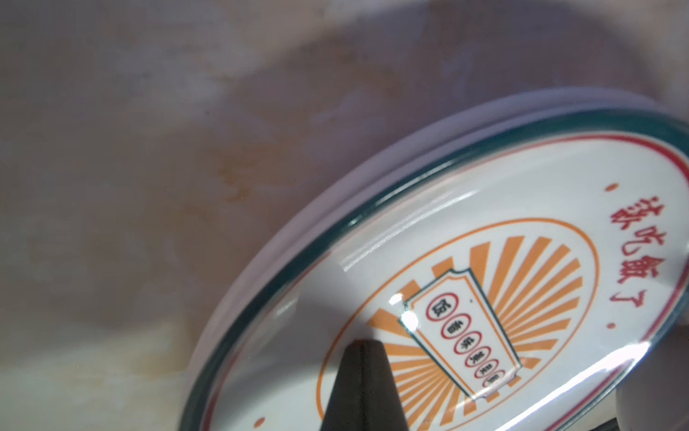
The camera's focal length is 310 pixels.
The distance between the lens and the orange-sunburst white plate @ (513, 257) is 99 millimeters.
From where the picture was taken, the spot at pixel (681, 400) is about 167 millimeters away.
From the viewpoint of this photo, the spot at pixel (332, 413) is 71 millimeters away.
The orange-sunburst white plate @ (513, 257) lies at a distance from the spot at pixel (606, 365) of about 109 millimeters.
The spot at pixel (615, 239) sits 104 millimeters from the camera.
The camera sees the spot at pixel (222, 116) at a depth of 64 millimeters.
